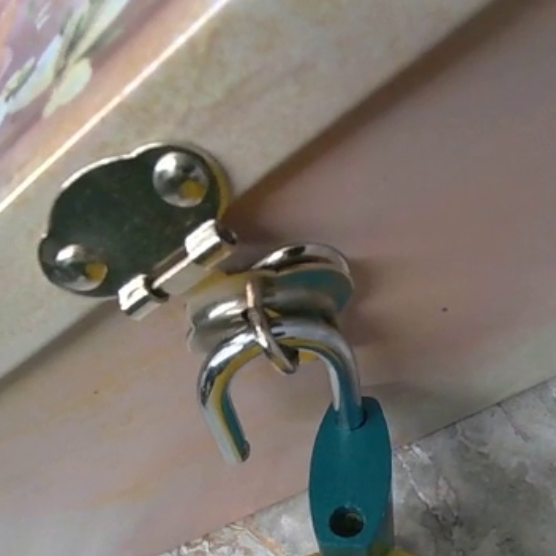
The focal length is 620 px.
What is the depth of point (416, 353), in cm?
9.7
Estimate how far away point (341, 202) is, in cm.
6.9
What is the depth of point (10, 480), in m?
0.107
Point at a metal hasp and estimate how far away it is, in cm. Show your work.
Location: (135, 231)
Opposite edges: (97, 162), (175, 292)
Apparent size = √((175 − 97)² + (292 − 162)²) = 152 px
True size ≈ 1.6 cm
Distance = focal length × true size / apparent size = 620 × 1.6 / 152 = 6.5 cm
